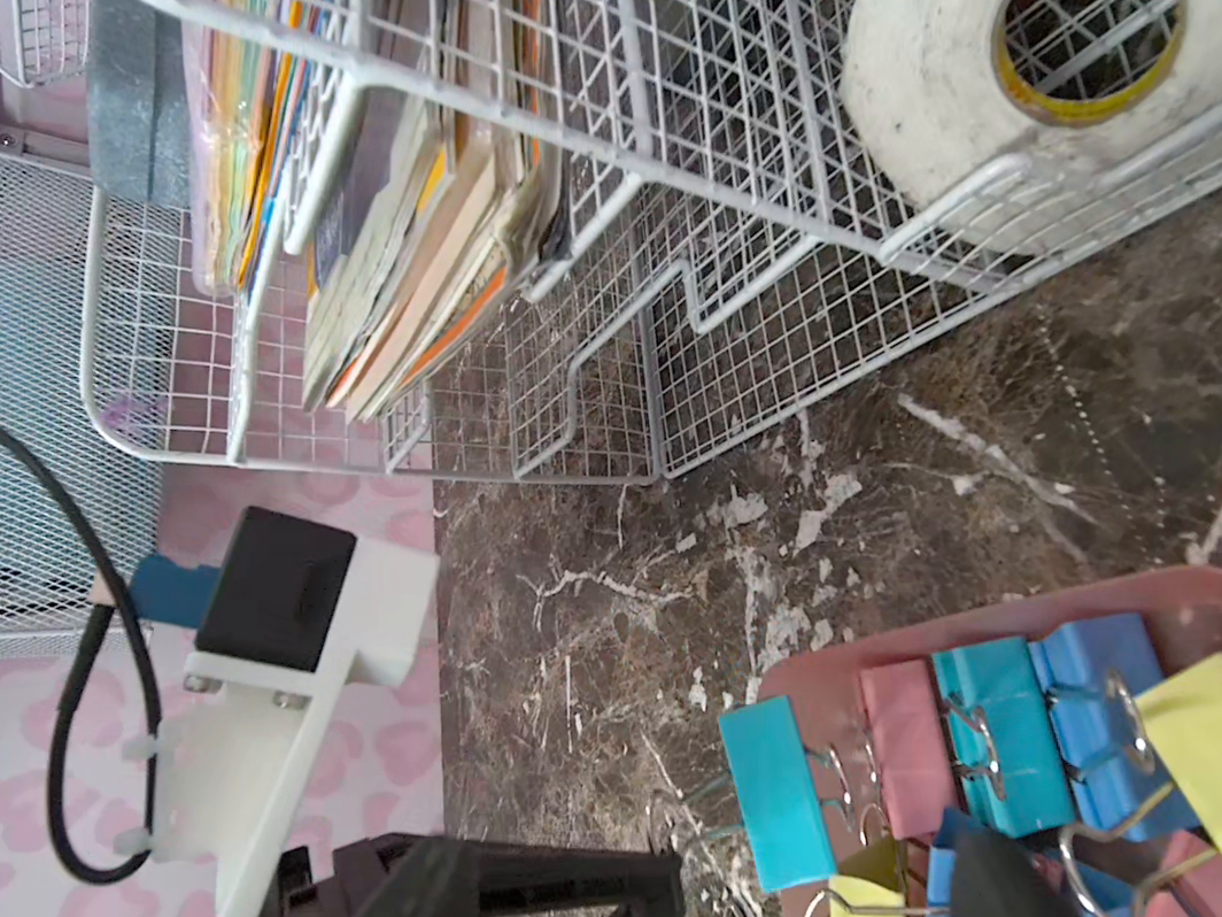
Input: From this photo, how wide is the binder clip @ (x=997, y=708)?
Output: 1.2 inches
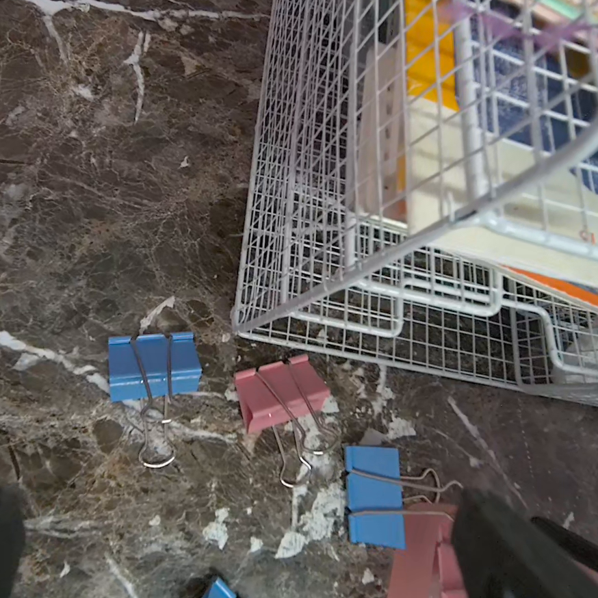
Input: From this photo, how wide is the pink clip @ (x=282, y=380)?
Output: 2.0 inches
